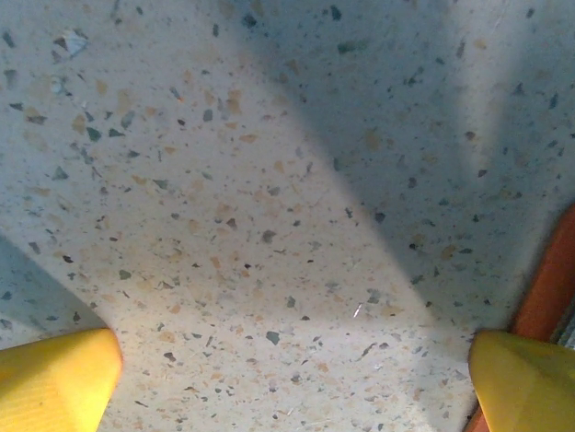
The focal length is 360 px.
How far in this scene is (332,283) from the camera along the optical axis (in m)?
0.08

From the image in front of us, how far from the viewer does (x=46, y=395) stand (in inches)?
2.66

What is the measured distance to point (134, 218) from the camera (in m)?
0.08

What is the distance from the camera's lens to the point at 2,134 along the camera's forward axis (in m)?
0.07

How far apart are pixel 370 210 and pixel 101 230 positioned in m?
0.06

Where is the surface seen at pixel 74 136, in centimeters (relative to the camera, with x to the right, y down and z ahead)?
(-4.2, -1.5, 6.9)

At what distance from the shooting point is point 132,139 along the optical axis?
0.229 feet

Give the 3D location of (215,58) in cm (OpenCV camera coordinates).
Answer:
(-1.3, -2.8, 6.4)

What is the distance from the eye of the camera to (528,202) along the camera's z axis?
0.247 feet

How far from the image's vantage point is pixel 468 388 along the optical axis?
0.323ft

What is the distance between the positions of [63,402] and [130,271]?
1.13 inches

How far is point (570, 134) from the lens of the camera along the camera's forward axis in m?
0.07

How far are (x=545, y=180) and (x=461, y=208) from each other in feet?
0.06

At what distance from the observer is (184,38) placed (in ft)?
0.20

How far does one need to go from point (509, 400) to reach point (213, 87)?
90 mm

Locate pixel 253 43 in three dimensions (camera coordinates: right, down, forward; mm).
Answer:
(-6, -30, 63)

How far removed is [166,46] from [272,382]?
0.278 ft

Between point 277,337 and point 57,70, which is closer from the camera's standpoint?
point 57,70

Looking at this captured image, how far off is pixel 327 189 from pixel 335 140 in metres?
0.01

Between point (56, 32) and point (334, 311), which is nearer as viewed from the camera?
point (56, 32)
